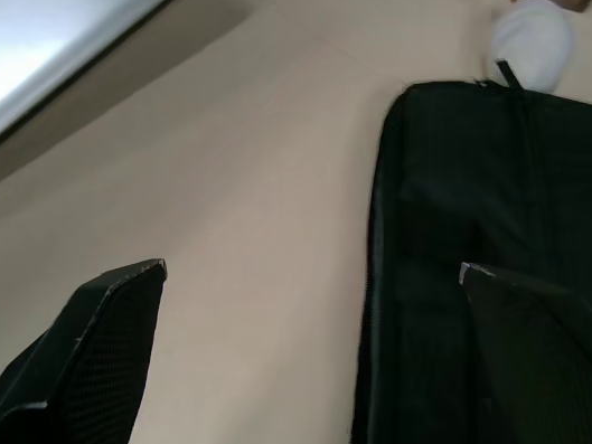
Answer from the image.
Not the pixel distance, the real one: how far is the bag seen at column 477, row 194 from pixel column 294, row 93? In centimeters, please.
13.7 centimeters
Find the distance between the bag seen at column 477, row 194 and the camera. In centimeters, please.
26.2 centimeters
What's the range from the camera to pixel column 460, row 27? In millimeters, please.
367 millimeters
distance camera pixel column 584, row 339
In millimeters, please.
67 millimeters
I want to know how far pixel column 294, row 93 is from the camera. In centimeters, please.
30.7 centimeters
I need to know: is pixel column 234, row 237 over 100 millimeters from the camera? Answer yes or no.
Yes
